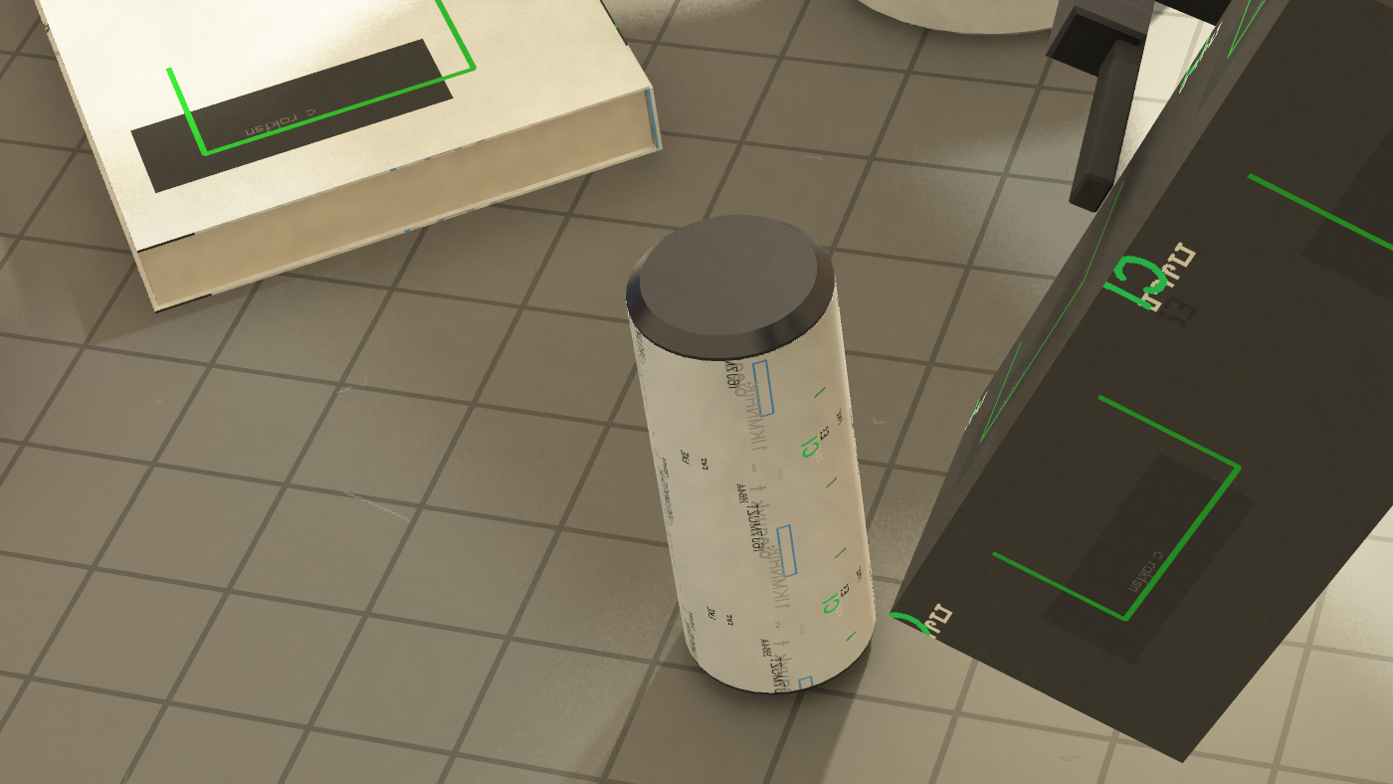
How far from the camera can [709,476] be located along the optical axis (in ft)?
3.103

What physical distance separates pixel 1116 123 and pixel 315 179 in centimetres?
45.0

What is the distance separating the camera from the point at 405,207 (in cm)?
115.9

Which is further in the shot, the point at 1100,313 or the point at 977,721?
the point at 977,721

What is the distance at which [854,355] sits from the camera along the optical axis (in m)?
1.099

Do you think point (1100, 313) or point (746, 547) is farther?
point (746, 547)

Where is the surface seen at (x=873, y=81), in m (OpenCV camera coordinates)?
(0.057, -0.100, 1.190)

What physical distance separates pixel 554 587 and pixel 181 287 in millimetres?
181

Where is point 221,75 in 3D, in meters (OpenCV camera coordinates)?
(-0.152, -0.102, 1.189)

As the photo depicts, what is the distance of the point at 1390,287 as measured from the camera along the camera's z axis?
67.9cm

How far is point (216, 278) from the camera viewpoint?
115.1cm

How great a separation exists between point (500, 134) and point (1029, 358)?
16.05 inches

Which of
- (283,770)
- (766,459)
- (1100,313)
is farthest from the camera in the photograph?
(283,770)

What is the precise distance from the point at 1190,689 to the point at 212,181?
0.468 metres

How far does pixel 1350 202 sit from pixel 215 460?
506mm

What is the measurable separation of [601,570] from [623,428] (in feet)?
0.187

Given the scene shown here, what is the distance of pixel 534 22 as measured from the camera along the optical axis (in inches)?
46.83

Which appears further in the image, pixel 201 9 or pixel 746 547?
pixel 201 9

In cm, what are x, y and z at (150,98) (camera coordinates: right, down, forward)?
(-17.4, -9.4, 118.4)

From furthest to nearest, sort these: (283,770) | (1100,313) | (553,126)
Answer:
(553,126) → (283,770) → (1100,313)

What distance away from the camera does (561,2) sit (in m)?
1.195

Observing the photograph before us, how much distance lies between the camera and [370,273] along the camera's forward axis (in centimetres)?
115.1

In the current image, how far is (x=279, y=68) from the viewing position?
3.897 feet
